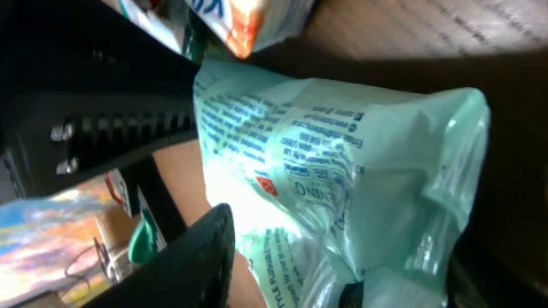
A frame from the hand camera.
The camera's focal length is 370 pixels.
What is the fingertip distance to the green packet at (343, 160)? About 1.0 in.
